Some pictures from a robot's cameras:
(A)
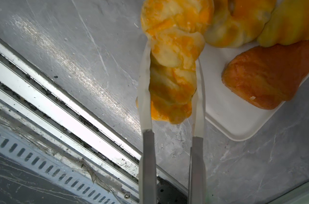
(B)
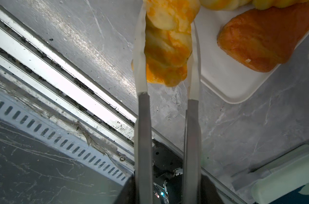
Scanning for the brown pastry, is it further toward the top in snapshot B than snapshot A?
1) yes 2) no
1)
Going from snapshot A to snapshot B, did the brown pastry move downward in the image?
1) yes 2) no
2)
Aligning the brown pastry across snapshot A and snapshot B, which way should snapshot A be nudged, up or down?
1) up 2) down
1)
